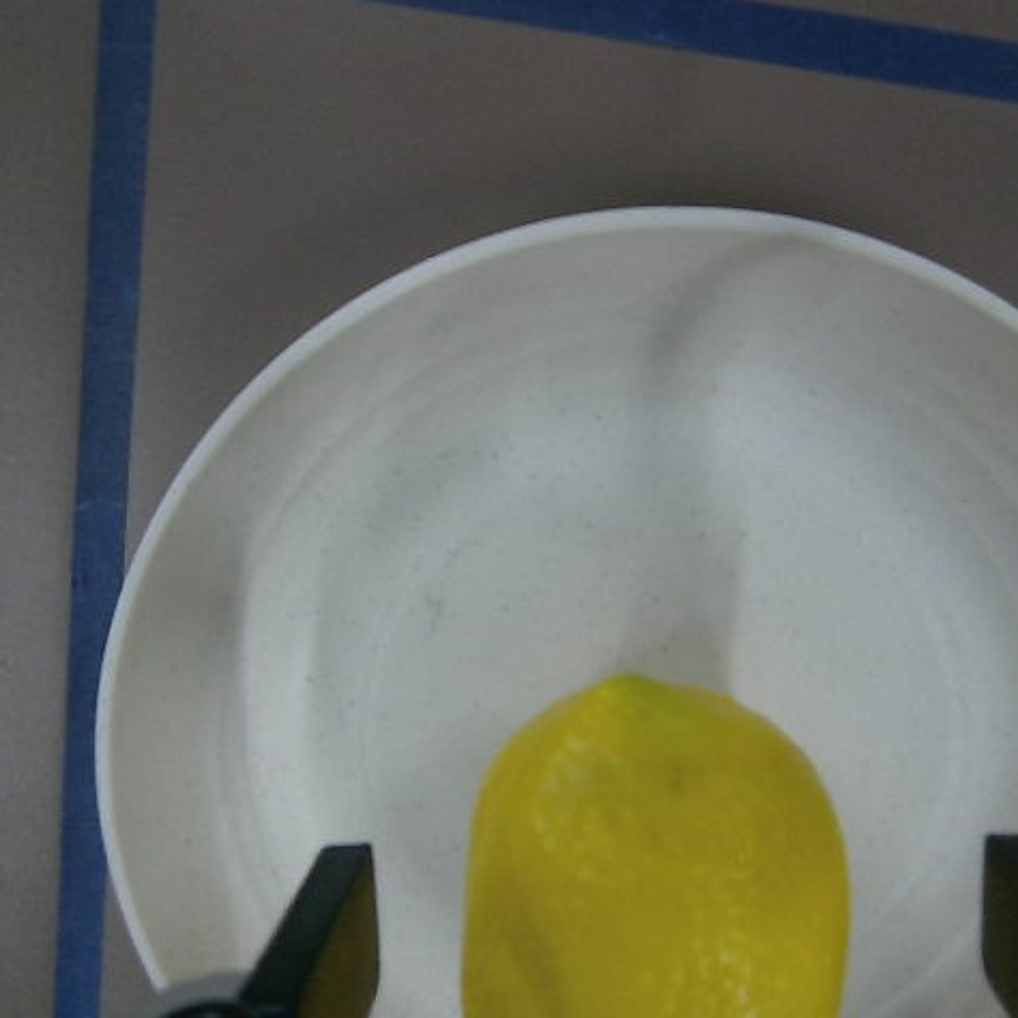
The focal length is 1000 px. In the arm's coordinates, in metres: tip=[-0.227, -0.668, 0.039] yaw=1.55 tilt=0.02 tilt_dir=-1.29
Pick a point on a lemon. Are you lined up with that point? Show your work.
Lemon: at (660, 868)
Where the gripper would land: (672, 862)
Gap right in the picture ≈ -0.003 m
Gap up in the picture ≈ 0.011 m
Picture right, in the arm's axes = (cos(yaw), sin(yaw)) = (cos(1.55), sin(1.55)) = (0.021, 1.000)
Picture up, in the arm's axes = (-sin(yaw), cos(yaw)) = (-1.000, 0.021)
Move = gap right · picture right + gap up · picture up = -0.003 · (0.021, 1.000) + 0.011 · (-1.000, 0.021) = (-0.011, -0.003) m
Goal = tip + move = (-0.227, -0.668) + (-0.011, -0.003) = (-0.238, -0.671) m
Distance to move = √((-0.011)² + (-0.003)²) = 0.011 m
Lined up (within 0.02 m)? 0.011 < 0.02, so yes
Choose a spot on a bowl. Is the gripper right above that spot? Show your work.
Bowl: at (754, 458)
Where the gripper would land: (672, 862)
Gap right in the picture ≈ 0.017 m
Gap up in the picture ≈ 0.062 m
Picture right, in the arm's axes = (cos(yaw), sin(yaw)) = (cos(1.55), sin(1.55)) = (0.021, 1.000)
Picture up, in the arm's axes = (-sin(yaw), cos(yaw)) = (-1.000, 0.021)
Move = gap right · picture right + gap up · picture up = 0.017 · (0.021, 1.000) + 0.062 · (-1.000, 0.021) = (-0.062, 0.018) m
Goal = tip + move = (-0.227, -0.668) + (-0.062, 0.018) = (-0.289, -0.650) m
Distance to move = √((-0.062)² + 0.018²) = 0.065 m
Lined up (within 0.02 m)? 0.065 ≥ 0.02, so no
